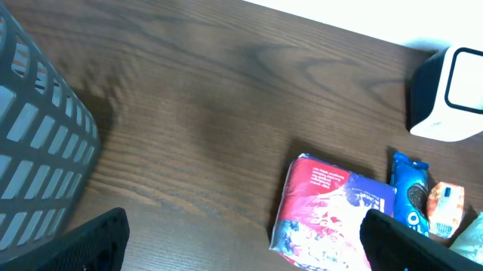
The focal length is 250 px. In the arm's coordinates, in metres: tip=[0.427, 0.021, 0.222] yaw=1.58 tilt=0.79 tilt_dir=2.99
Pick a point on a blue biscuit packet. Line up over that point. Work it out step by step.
Blue biscuit packet: at (410, 172)
Going straight down, the gripper lands at: (213, 218)
Gap right in the image ≈ 0.266 m
Gap up in the image ≈ 0.063 m
Image right, in the arm's axes = (cos(yaw), sin(yaw)) = (cos(1.58), sin(1.58)) = (-0.009, 1.000)
Image up, in the arm's axes = (-sin(yaw), cos(yaw)) = (-1.000, -0.009)
Move = gap right × image right + gap up × image up = 0.266 × (-0.009, 1.000) + 0.063 × (-1.000, -0.009) = (-0.065, 0.265) m
New position = tip + move = (0.427, 0.021) + (-0.065, 0.265) = (0.362, 0.286) m
Length of the move = √((-0.065)² + 0.265²) = 0.273 m
Lined up before the move (within 0.02 m)? 0.273 ≥ 0.02, so no
